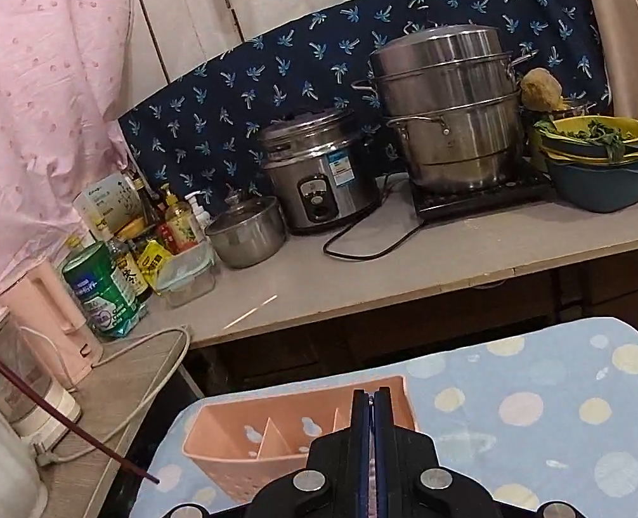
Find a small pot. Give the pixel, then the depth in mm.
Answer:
(246, 232), 869 mm

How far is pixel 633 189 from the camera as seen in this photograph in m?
0.532

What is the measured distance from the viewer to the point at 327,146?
83.1 cm

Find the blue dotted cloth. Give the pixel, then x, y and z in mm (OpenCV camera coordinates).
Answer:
(591, 438), at (256, 166, 278)

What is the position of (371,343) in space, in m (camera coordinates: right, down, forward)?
(0.103, 0.167, 0.758)

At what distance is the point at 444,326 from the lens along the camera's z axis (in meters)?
0.722

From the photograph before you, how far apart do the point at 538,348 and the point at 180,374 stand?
618 mm

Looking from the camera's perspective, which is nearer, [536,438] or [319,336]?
[536,438]

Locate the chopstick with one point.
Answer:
(47,406)

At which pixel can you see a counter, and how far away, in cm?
[433,259], 63.6 cm

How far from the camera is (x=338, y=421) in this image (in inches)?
11.67

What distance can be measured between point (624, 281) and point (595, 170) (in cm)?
26.9

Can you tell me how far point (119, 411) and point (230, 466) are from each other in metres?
0.365

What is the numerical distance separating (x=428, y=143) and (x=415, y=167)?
82 millimetres

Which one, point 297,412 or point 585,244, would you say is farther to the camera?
point 585,244

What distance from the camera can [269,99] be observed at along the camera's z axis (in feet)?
3.464

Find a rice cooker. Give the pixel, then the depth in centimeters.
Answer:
(312,172), 84.1 centimeters

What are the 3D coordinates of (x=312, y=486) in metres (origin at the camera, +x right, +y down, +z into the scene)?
(-0.002, 0.045, 0.070)

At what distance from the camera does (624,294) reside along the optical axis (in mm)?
642

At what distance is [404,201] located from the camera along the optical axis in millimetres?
933

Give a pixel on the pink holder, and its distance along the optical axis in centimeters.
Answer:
[275, 438], 31.2 centimeters

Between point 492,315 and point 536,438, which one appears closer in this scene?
point 536,438

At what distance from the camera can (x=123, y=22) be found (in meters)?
1.025
